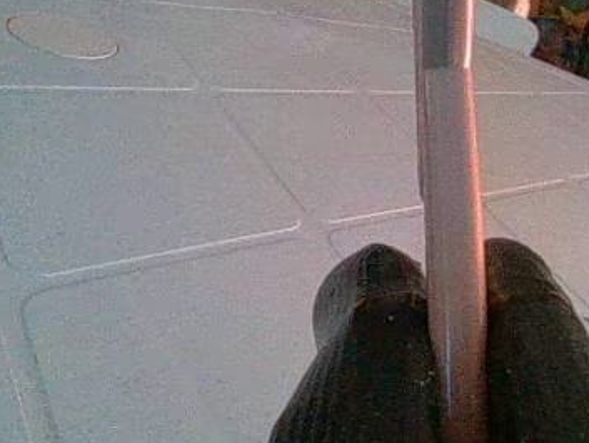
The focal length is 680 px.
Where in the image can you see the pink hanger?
(446, 166)

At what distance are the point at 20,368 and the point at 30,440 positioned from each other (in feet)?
0.065

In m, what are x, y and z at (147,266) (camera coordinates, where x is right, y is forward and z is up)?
(-0.041, 0.202, -0.013)

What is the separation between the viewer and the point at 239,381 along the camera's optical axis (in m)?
0.175

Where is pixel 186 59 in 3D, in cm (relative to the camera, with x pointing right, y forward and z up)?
(-5.1, 33.9, 7.8)

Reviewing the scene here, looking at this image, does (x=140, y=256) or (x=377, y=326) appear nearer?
(x=377, y=326)

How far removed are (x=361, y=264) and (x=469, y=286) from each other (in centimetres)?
1.4

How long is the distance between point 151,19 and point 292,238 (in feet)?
0.618

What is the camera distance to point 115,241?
20.7 cm

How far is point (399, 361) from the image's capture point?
6.6 cm

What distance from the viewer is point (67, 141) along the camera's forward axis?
9.56 inches

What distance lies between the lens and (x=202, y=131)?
0.921 feet

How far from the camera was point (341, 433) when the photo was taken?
0.200 feet

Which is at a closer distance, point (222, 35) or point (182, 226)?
point (182, 226)

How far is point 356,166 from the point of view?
0.300 m

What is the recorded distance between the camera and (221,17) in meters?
0.411

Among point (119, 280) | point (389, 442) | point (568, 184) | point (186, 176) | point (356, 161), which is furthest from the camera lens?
point (568, 184)
